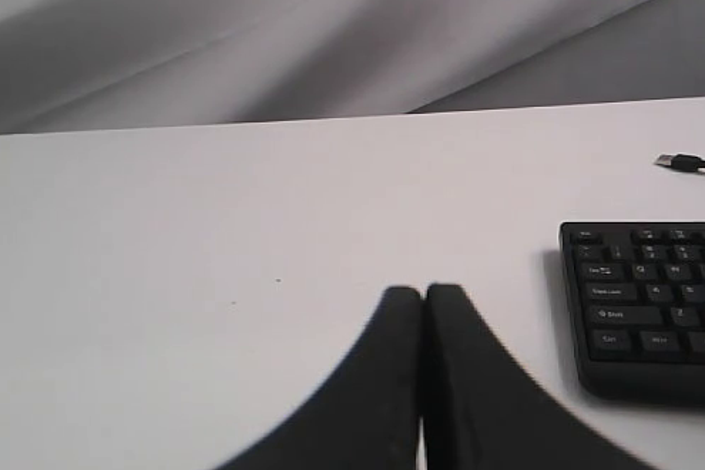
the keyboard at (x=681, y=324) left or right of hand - Right.
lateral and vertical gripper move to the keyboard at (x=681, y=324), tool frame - Right: 13.6 centimetres, then down: 12.9 centimetres.
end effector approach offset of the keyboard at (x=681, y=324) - 21.7 centimetres.
